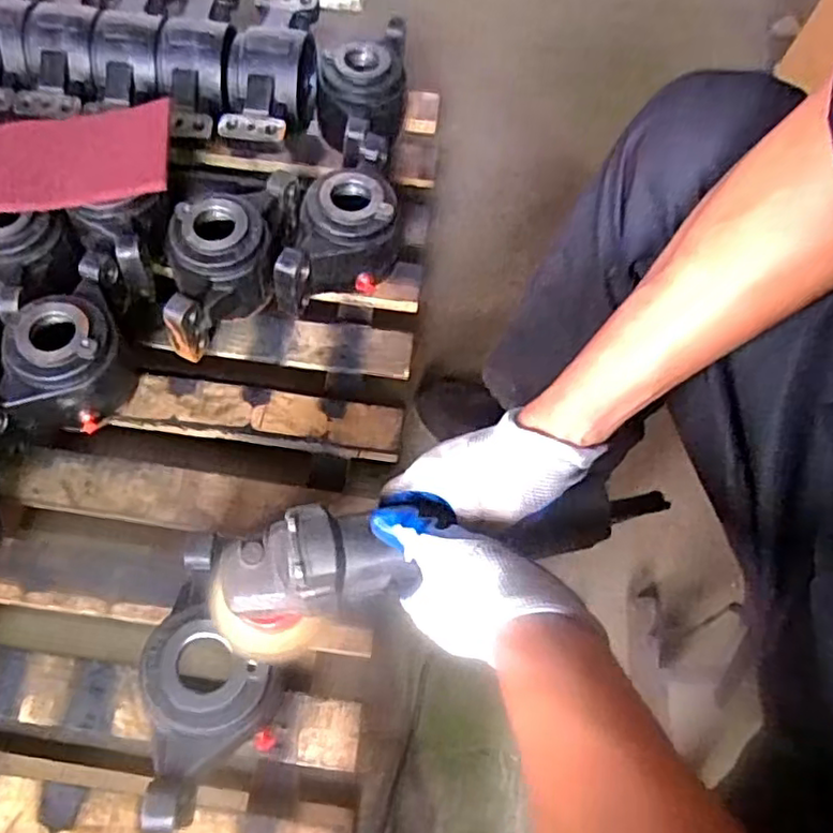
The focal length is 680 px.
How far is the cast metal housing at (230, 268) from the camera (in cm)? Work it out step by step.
Edges: (243, 191), (191, 363)
Physical size ~ 20.1 cm
Size in pixels = sqrt((243 - 191)**2 + (363 - 191)**2) = 180 px
Depth = focal length * physical size / size in pixels = 680 * 20.1 / 180 = 75.9 cm
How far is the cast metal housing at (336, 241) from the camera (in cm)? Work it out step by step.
Edges: (384, 178), (282, 310)
Physical size ~ 19.2 cm
Size in pixels = sqrt((384 - 282)**2 + (310 - 178)**2) = 167 px
Depth = focal length * physical size / size in pixels = 680 * 19.2 / 167 = 78.2 cm
